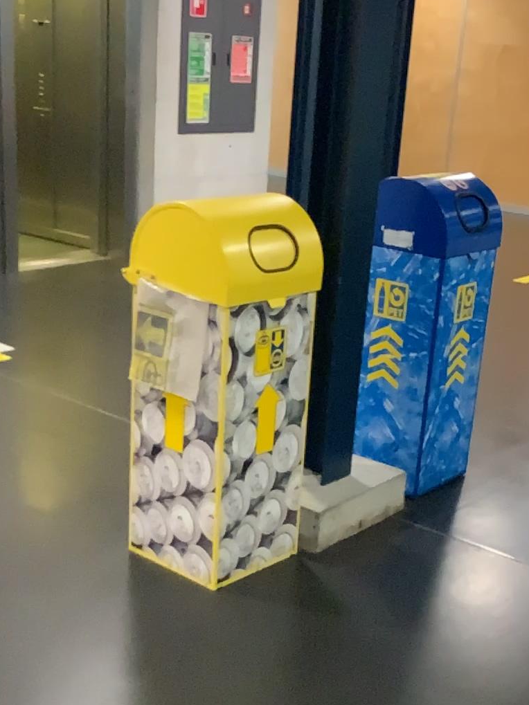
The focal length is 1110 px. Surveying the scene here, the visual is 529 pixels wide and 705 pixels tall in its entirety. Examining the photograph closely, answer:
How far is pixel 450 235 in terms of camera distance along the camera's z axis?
3.67 meters

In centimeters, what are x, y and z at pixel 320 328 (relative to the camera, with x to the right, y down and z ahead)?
(17, -7, 344)

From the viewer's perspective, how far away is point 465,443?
13.5 ft

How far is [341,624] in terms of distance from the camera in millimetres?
2942

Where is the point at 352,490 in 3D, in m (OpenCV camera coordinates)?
(0.29, 0.46, 3.69)

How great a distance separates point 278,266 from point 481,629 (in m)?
1.12

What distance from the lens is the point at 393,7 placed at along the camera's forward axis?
3203mm

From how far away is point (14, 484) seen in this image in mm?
3719

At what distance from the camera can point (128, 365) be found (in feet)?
10.5

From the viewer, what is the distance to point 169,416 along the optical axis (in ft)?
10.1

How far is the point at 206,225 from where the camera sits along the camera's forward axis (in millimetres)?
2954

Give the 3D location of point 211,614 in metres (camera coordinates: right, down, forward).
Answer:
(-0.14, 0.71, 2.97)

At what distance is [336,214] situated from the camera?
341 centimetres
